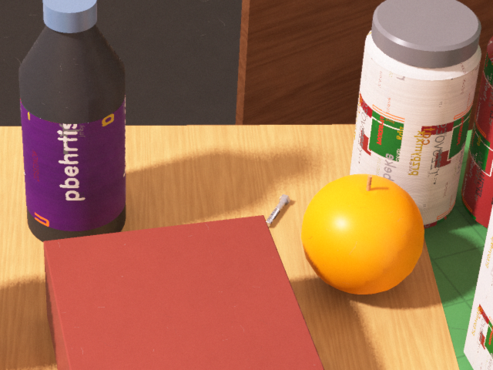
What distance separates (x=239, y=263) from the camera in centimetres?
79.1

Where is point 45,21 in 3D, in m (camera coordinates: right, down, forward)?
(-0.112, -0.091, 0.807)

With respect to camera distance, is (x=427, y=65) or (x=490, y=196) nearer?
(x=427, y=65)

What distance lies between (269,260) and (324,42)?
37.47 inches

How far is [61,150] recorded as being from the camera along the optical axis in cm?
83.4

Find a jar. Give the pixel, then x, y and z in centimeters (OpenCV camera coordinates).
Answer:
[417, 99], at (10.0, -5.0, 84.0)

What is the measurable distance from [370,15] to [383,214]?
0.949 metres

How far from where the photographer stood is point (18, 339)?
818 millimetres

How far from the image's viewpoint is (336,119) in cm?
181.0

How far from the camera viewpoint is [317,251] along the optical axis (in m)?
0.832

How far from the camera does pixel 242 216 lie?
2.998 feet

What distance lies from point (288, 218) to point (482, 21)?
1035mm

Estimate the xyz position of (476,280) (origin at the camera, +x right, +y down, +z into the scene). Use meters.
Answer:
(0.140, 0.058, 0.877)

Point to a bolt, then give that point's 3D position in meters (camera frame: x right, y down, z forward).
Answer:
[278,208], at (0.020, 0.015, 0.914)

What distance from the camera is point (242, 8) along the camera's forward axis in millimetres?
1623

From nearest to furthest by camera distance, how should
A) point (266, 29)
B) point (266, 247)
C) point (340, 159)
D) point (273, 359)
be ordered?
point (273, 359)
point (266, 247)
point (340, 159)
point (266, 29)

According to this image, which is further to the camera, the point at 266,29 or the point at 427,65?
the point at 266,29

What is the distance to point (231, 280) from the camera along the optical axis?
30.69 inches

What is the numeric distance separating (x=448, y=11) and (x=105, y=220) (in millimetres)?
241
